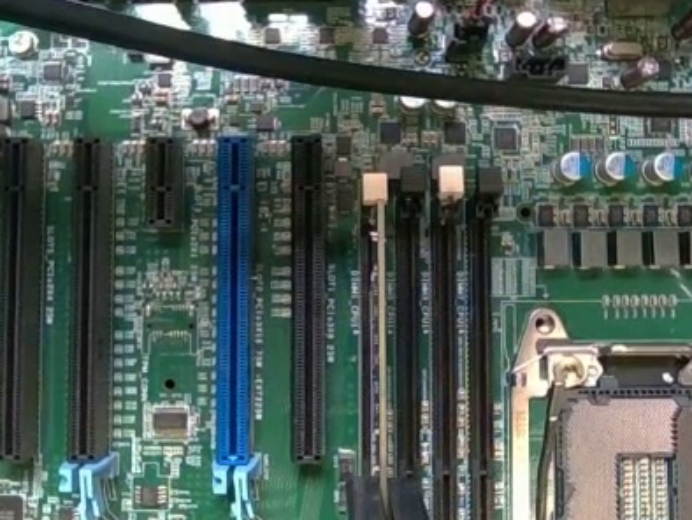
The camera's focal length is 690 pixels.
Query: Please give distance of point [62, 46] from point [543, 20].
A: 14 centimeters
B: 22 centimeters
Result: A
Query: From this vantage point, how far off is point [202, 315]?
A: 61 centimeters
B: 20 centimeters
C: 35 centimeters
Result: B
Query: Estimate the distance from the camera to point [341, 303].
A: 11 centimeters
B: 20 centimeters
Result: B
